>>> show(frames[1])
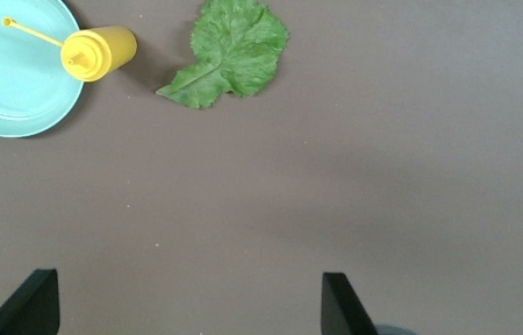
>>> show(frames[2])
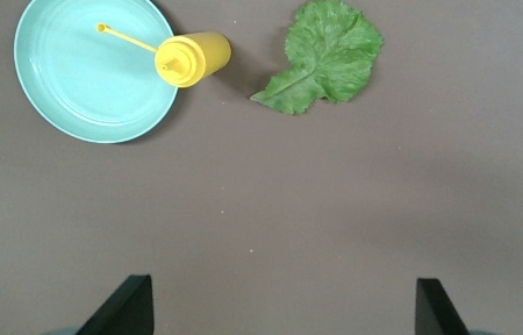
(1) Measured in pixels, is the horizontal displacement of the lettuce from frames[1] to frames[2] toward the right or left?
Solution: Right.
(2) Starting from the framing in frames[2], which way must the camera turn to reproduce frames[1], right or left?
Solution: Right.
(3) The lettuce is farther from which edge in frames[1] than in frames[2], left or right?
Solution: Right.
